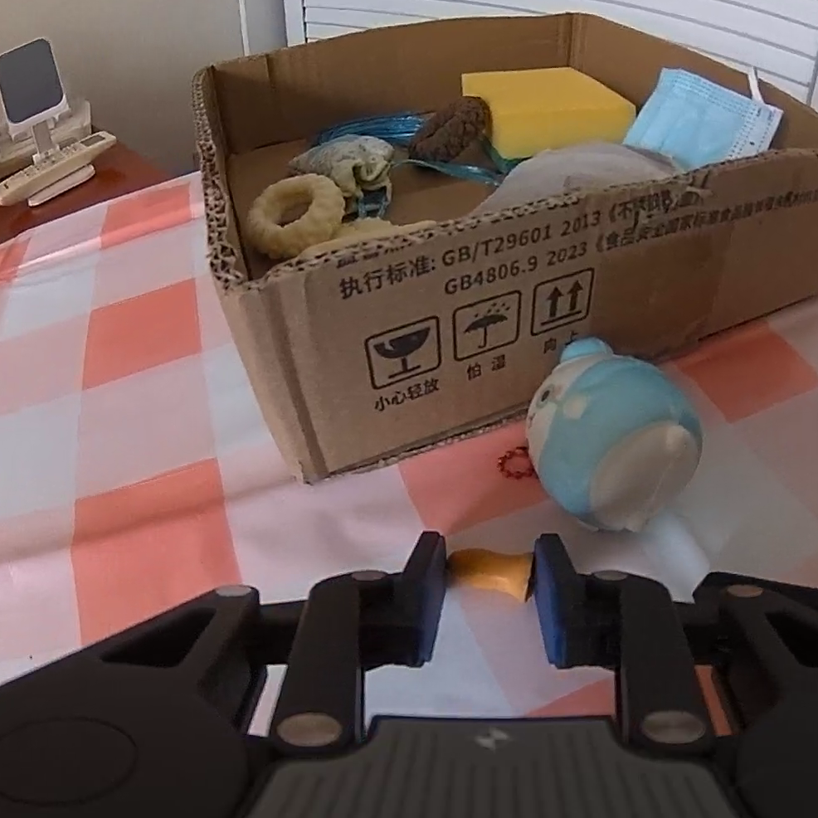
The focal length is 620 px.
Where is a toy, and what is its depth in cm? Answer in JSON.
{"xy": [611, 433], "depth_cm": 14.5}
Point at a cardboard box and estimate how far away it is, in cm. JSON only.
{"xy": [376, 351], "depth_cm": 15.2}
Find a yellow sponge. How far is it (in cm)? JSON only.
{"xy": [538, 108], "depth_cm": 27.5}
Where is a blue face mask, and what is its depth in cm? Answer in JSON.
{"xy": [698, 123], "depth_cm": 23.5}
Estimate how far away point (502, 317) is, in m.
0.17
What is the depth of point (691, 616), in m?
0.09
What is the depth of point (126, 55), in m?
0.63
